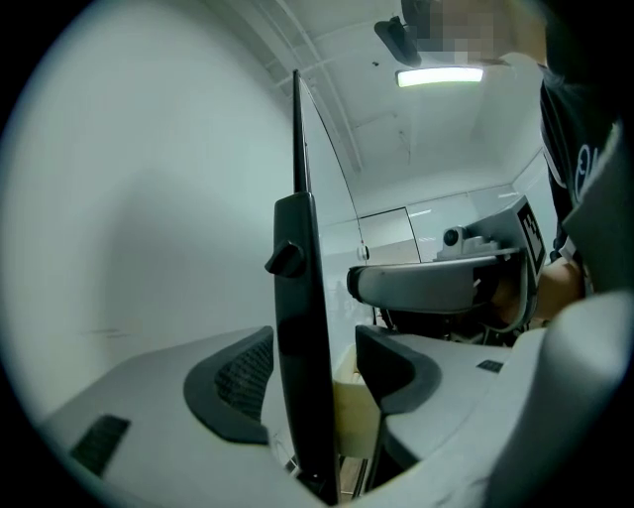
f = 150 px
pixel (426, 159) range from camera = 2.08m.
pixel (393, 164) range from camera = 2.34m.
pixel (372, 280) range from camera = 0.09m.
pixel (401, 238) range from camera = 2.27m.
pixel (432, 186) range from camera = 2.03m.
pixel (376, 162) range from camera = 2.47m.
